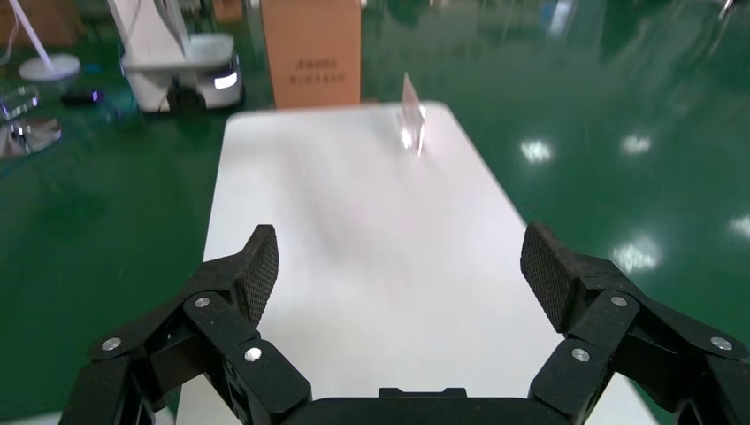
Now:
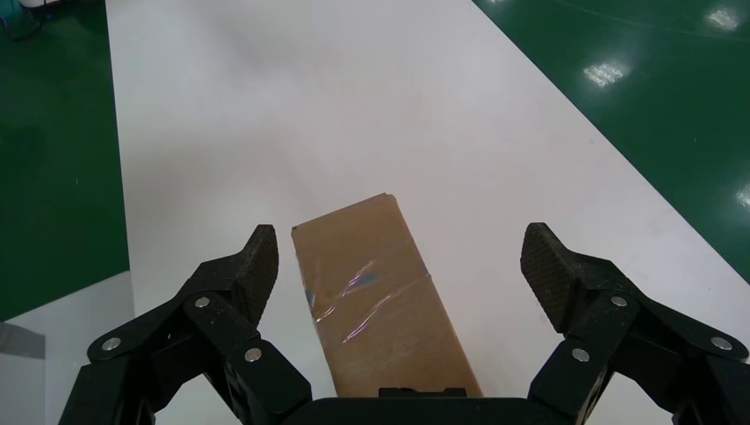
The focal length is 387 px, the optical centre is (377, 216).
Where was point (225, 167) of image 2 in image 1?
[288, 350]
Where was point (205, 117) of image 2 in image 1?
[280, 290]
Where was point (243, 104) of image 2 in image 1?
[316, 286]
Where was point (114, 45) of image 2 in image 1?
[216, 198]
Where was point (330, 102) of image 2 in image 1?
[395, 303]
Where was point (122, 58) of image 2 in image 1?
[220, 212]
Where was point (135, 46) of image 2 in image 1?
[234, 203]
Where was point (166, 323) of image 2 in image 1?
on the gripper
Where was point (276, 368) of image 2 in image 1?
on the gripper
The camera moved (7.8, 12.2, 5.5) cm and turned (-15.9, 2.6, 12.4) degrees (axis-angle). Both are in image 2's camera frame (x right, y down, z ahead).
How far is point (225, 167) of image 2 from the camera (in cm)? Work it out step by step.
In image 1: (288, 350)
Lens distortion: small
Corrected for the turn = (288, 350) rotated by (15.9, -2.6, -12.4) degrees = (293, 256)
Disparity in y = 256 − 167 = 89 px
Pixels from centre = 256 − 216 = 40 px
Depth = (focal length × move down − pixels from centre × move ahead) ÷ disparity = (387 × 12.2 − 40 × 5.5) ÷ 89 = (4721.4 − 220) ÷ 89 = 4501.4 ÷ 89 = 50.6 cm
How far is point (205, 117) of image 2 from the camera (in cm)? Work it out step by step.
In image 1: (280, 290)
Lens distortion: small
Corrected for the turn = (280, 290) rotated by (15.9, -2.6, -12.4) degrees = (270, 203)
Disparity in y = 203 − 117 = 86 px
Pixels from centre = 203 − 216 = -13 px
Depth = (focal length × move down − pixels from centre × move ahead) ÷ disparity = (387 × 12.2 − (-13) × 5.5) ÷ 86 = (4721.4 − (-71.5)) ÷ 86 = 4792.9 ÷ 86 = 55.7 cm
